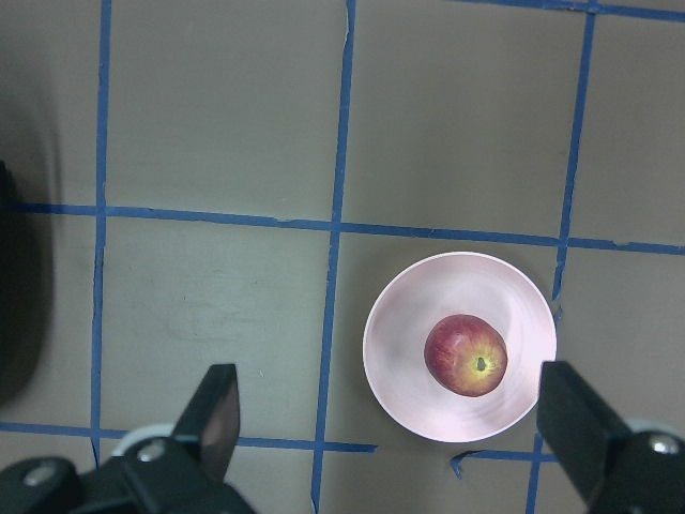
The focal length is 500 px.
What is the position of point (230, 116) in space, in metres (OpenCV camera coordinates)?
(-0.120, -0.139, 0.500)

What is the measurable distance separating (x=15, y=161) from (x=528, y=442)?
60.9 centimetres

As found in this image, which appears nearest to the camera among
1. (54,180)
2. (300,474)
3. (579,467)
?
(579,467)

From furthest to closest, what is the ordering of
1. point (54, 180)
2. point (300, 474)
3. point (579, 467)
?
point (300, 474) > point (54, 180) > point (579, 467)

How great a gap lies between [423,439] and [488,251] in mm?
215

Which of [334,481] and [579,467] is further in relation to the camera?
[334,481]

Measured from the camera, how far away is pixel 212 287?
0.52 meters

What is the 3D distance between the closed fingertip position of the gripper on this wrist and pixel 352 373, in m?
0.38

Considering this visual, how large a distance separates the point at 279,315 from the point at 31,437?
0.964ft

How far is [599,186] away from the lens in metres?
0.52

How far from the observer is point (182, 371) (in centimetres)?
52.5

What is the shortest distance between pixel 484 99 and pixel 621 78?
0.466 ft

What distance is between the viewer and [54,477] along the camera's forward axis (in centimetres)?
9.2

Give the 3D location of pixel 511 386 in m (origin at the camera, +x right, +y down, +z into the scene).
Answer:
(0.168, 0.138, 0.527)

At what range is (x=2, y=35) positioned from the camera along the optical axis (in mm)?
485

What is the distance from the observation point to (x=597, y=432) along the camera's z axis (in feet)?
0.36

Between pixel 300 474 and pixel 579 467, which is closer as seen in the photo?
pixel 579 467

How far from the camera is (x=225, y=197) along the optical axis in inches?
20.01

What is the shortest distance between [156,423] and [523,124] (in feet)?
1.62

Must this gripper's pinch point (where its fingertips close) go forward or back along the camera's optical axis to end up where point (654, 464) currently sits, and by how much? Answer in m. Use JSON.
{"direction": "back", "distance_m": 0.065}

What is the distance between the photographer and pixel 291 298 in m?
0.52

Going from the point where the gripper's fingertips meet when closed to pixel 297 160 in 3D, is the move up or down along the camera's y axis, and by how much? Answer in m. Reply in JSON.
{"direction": "up", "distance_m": 0.135}

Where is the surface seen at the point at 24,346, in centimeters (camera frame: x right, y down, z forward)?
(-33.9, 9.5, 51.7)

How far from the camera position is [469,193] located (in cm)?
51.6

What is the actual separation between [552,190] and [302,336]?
0.30 metres

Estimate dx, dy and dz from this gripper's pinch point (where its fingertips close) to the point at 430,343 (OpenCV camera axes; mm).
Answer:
(66, 47, 326)

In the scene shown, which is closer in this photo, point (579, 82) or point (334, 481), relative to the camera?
point (579, 82)
